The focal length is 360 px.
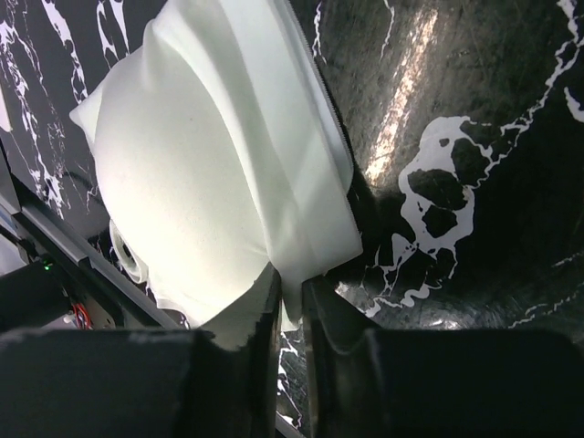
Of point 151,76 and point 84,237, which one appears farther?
point 84,237

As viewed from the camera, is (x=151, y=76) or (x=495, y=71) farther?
(x=151, y=76)

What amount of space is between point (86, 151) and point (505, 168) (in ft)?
0.801

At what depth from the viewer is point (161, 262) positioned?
0.566ft

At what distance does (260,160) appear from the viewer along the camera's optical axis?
116mm

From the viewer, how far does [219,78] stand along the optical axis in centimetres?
11.1

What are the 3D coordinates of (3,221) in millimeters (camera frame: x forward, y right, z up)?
(431, -357, 2)

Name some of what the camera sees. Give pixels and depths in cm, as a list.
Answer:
- white cloth [209,163]: 13.3 cm

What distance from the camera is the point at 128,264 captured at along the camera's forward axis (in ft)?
0.822

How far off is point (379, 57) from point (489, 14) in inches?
1.11

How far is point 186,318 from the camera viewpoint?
223mm

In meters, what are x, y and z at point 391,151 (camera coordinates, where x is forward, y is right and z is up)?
(0.109, 0.029, 0.022)

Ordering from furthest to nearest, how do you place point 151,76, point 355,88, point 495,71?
point 151,76
point 355,88
point 495,71

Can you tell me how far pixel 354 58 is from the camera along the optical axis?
0.341ft

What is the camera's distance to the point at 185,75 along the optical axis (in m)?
0.123

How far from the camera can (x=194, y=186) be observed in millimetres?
140

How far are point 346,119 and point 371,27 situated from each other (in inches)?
1.06
